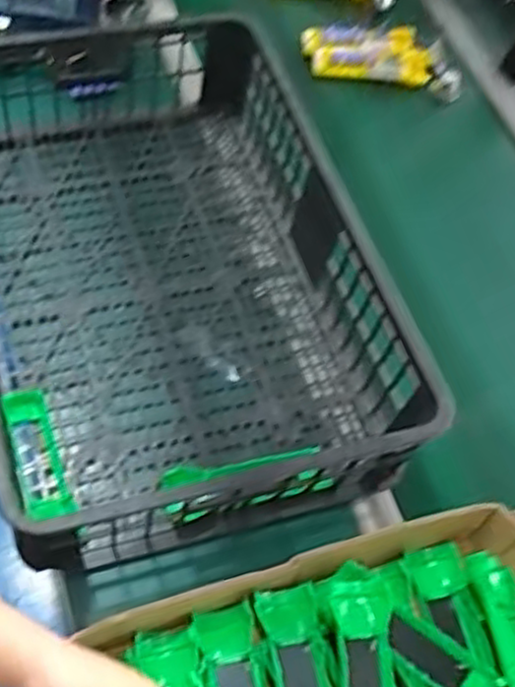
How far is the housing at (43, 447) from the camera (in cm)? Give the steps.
Edge pixels: (15, 390), (53, 518)
Physical size: about 13.5 cm
Apparent size = sqrt((53 - 15)^2 + (518 - 390)^2) = 134 px
Focal length: about 720 px
Distance = focal length * physical size / apparent size = 720 * 13.5 / 134 = 72.5 cm
